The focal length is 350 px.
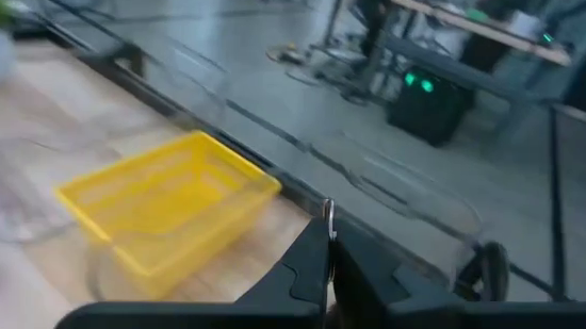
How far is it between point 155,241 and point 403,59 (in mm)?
2735

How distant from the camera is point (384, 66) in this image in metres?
2.935

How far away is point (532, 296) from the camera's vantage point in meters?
1.343

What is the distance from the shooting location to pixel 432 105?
2422mm

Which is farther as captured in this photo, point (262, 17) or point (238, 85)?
point (262, 17)

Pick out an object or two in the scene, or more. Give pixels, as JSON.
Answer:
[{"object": "thin metal ring", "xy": [327, 210]}]

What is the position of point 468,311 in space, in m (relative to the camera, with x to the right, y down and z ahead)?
(0.018, 0.015, 0.035)

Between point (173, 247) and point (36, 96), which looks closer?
point (173, 247)

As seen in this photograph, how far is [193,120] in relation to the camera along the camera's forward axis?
461 mm

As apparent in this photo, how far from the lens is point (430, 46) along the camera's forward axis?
264.1 centimetres

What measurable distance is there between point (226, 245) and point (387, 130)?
2232 millimetres

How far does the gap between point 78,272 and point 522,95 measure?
280.6cm

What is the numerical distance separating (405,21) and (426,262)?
9.154ft

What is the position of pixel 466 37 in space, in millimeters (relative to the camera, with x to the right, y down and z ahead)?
(1214, -888, 2420)

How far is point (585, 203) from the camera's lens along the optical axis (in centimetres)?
206.0

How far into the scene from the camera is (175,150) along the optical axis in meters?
0.341

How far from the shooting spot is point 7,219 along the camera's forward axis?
0.949ft

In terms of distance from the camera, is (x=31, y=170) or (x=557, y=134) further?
(x=557, y=134)
